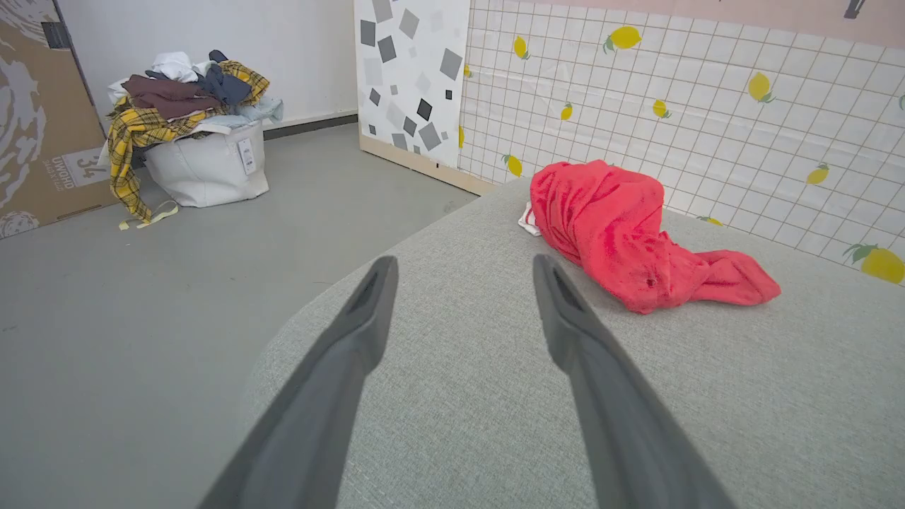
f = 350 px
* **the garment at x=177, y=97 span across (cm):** 10.9
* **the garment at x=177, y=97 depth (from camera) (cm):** 94.6
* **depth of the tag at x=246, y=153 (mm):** 1130
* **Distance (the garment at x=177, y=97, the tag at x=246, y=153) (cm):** 23.5
